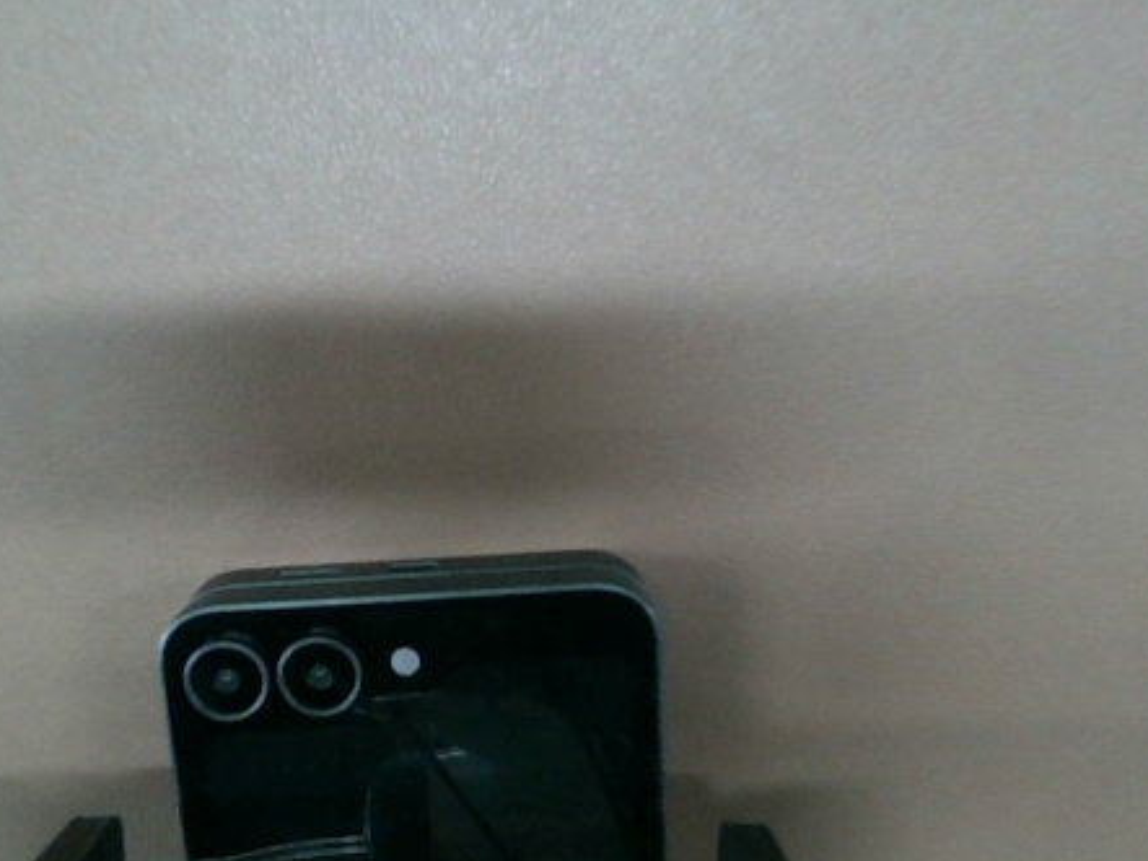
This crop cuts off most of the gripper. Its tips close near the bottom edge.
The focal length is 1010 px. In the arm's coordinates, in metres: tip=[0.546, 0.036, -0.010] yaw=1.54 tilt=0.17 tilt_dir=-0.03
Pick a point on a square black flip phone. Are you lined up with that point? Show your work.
Square black flip phone: at (415, 807)
Where the gripper would land: (424, 845)
Gap right in the image: about 0.000 m
Gap up in the image: about 0.018 m
Image right, in the arm's axes = (cos(yaw), sin(yaw)) = (cos(1.54), sin(1.54)) = (0.031, 1.000)
Image up, in the arm's axes = (-sin(yaw), cos(yaw)) = (-1.000, 0.031)
Move = gap right * image right + gap up * image up = 0.000 * (0.031, 1.000) + 0.018 * (-1.000, 0.031) = (-0.018, 0.001) m
New position = tip + move = (0.546, 0.036) + (-0.018, 0.001) = (0.528, 0.037) m
Distance to move = sqrt((-0.018)^2 + 0.001^2) = 0.018 m
Lined up (within 0.02 m)? 0.018 < 0.02, so yes
